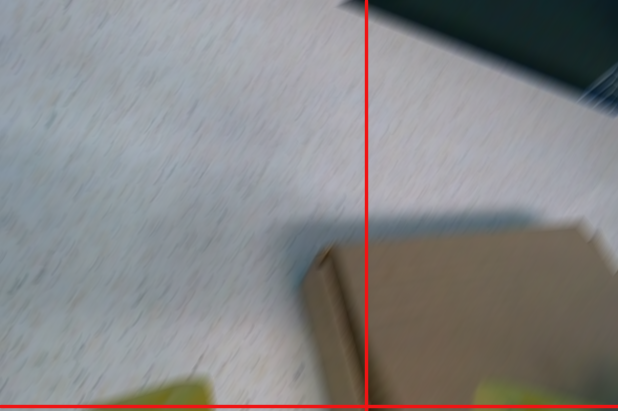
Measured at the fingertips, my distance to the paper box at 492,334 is 7.7 in.
